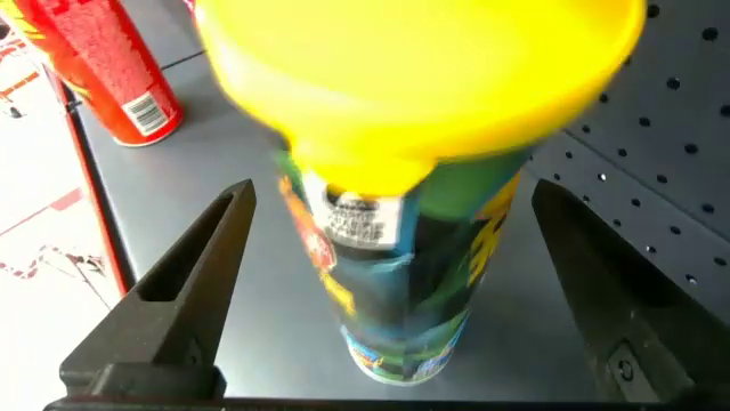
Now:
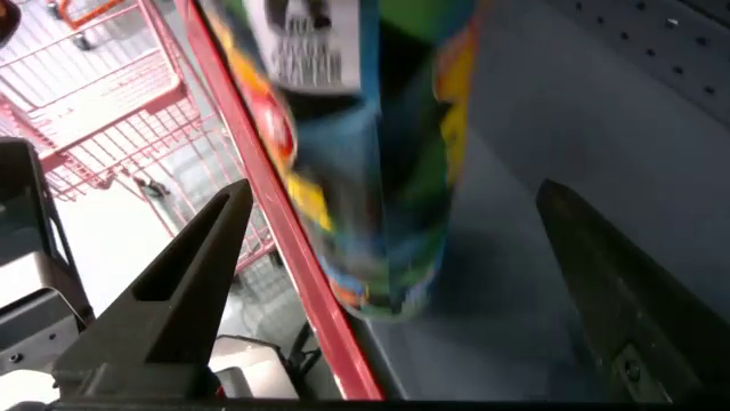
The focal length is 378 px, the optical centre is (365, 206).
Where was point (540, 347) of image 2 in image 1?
out of view
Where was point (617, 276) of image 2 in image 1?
on the gripper
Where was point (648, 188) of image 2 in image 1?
[535, 320]
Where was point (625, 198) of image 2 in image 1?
[512, 334]
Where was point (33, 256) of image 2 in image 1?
out of view
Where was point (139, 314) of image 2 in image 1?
on the gripper
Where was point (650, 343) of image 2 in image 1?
on the gripper
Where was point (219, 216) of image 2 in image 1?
on the gripper
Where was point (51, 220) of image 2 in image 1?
out of view
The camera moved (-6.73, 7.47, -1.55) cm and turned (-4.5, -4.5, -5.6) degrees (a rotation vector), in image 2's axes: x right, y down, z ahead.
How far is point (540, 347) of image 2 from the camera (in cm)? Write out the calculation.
Match in image 1: out of view, so can't triangulate
Depth ≈ 20.0 cm
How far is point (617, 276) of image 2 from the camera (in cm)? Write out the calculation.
Match in image 1: it moves with the camera, so can't triangulate
Depth ≈ 8.4 cm
